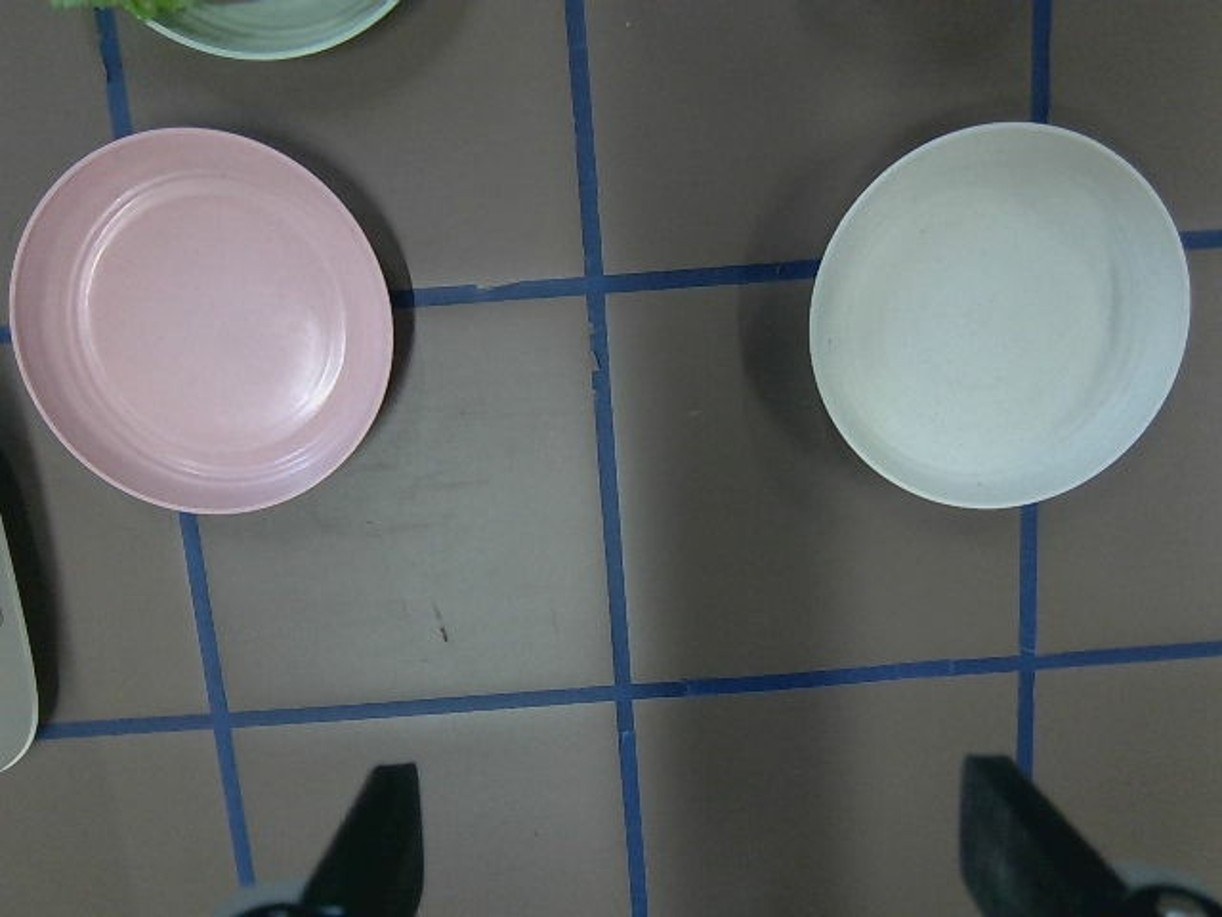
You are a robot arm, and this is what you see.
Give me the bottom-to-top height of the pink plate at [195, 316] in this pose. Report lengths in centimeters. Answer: 1.7 centimetres
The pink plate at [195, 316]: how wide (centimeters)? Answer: 20.1 centimetres
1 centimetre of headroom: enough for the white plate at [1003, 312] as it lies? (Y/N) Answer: N
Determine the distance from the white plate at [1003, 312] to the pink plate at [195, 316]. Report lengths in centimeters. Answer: 44.2 centimetres
